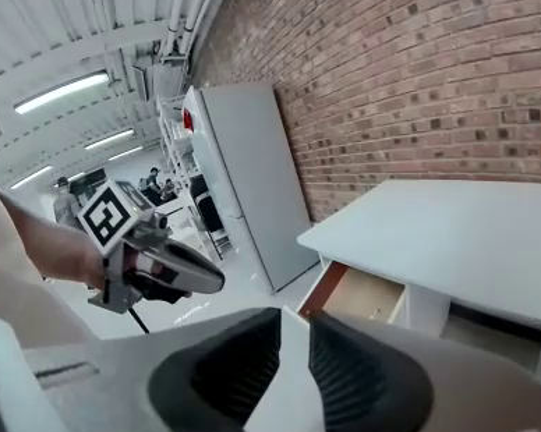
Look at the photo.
front-most of the surface at (285, 151), the surface at (324, 53): the surface at (324, 53)
the surface at (200, 191) depth (from camera): 237.4 centimetres
the surface at (319, 363) distance from lens: 9.4 centimetres
range to the surface at (198, 39): 214.5 centimetres
measured depth of the surface at (444, 305): 70.1 centimetres
the surface at (324, 53) to the surface at (200, 191) straight line: 189.9 centimetres
the surface at (452, 319) depth estimate: 81.1 centimetres
